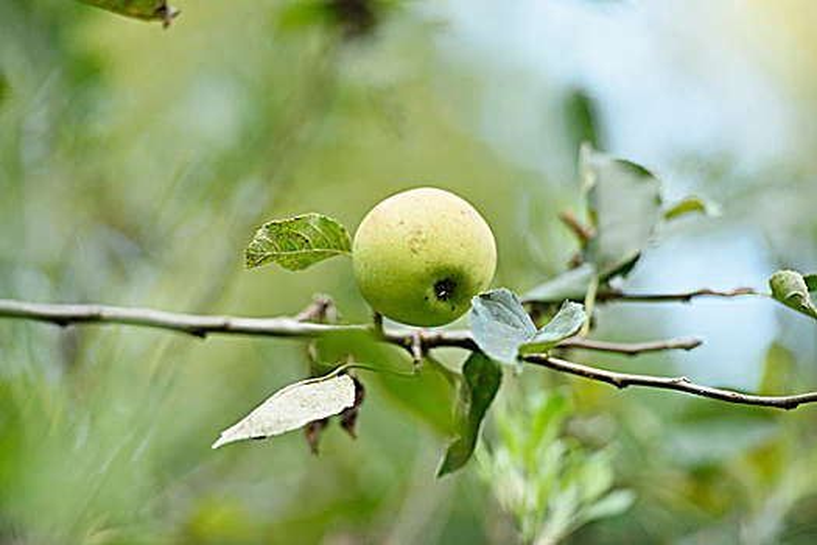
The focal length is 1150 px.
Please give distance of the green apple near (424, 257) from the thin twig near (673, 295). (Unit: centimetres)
16.1 cm.
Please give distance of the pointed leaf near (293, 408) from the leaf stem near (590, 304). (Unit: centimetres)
19.1 cm.
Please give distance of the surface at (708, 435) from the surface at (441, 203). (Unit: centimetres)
36.3 cm.
